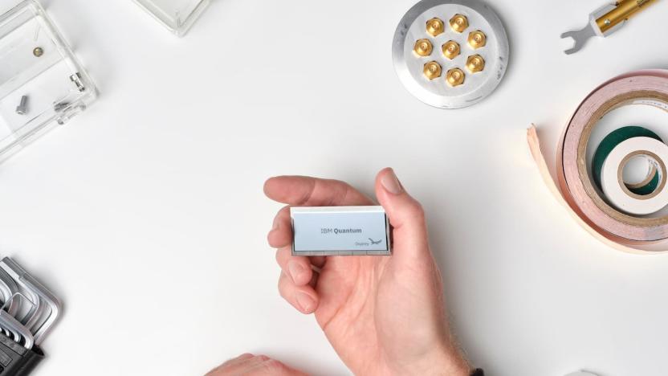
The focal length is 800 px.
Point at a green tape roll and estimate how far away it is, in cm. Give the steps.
Pixel: (612, 145)
Endpoints: (609, 133), (646, 194)
Size in pixels = √((646 − 609)² + (194 − 133)²) = 71 px
Actual size ≈ 5.6 cm
Depth = focal length × actual size ÷ size in pixels = 800 × 5.6 ÷ 71 = 63.1 cm
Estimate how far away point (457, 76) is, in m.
0.629
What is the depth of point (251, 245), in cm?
64.1
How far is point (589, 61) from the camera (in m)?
0.644
